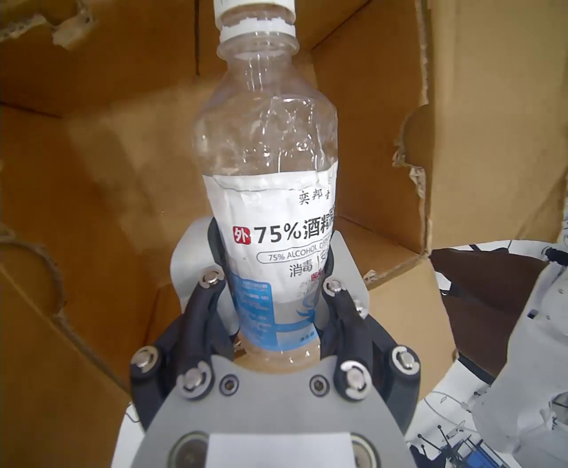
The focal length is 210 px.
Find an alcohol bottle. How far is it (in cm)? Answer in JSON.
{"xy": [266, 176], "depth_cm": 7.6}
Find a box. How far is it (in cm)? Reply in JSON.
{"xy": [88, 185], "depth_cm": 21.1}
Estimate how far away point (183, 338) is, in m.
0.072
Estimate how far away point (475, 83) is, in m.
0.149
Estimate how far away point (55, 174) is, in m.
0.165
